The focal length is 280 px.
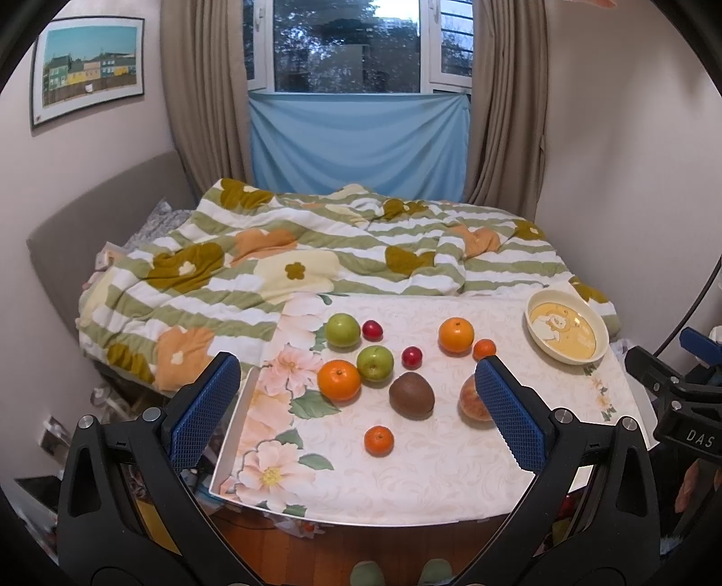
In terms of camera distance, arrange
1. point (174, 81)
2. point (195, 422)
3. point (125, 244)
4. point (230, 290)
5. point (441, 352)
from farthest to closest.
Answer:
point (174, 81), point (125, 244), point (230, 290), point (441, 352), point (195, 422)

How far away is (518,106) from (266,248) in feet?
4.828

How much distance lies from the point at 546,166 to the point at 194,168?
6.630 ft

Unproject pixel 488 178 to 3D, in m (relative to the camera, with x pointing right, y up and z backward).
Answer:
(0.734, 0.556, -1.398)

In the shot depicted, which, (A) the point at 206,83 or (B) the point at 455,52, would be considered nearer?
(A) the point at 206,83

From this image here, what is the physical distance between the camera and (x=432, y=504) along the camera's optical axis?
229 mm

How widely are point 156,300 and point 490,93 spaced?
173.8 centimetres

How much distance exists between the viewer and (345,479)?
26.3 centimetres

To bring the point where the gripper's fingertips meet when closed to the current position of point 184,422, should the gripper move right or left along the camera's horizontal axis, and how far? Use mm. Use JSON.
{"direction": "left", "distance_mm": 52}

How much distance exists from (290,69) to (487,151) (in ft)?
4.008

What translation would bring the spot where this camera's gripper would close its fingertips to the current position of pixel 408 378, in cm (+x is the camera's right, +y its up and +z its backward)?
(6.4, -9.9, -21.2)

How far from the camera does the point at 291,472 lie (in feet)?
0.878

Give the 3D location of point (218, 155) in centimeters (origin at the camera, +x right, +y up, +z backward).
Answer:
(-80.0, 68.1, -132.1)

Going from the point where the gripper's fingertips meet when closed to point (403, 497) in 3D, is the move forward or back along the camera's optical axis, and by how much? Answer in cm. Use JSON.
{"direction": "forward", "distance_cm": 11.0}

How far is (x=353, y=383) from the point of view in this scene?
0.346 m

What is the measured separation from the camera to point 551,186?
3.893 ft

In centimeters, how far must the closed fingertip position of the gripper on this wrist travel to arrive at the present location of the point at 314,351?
31.9

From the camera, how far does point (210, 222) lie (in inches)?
41.04

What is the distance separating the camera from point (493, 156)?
1.310 meters

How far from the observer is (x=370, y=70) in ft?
4.122

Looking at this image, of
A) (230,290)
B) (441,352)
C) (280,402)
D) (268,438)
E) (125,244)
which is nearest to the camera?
(268,438)

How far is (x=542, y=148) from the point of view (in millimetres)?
1159

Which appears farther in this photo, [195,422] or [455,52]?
[455,52]

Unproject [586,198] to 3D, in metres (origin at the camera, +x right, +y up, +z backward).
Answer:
(1.022, 0.350, -0.907)

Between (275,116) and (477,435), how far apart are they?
5.631 feet

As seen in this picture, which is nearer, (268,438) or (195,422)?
(195,422)

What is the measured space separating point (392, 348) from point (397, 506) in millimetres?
249
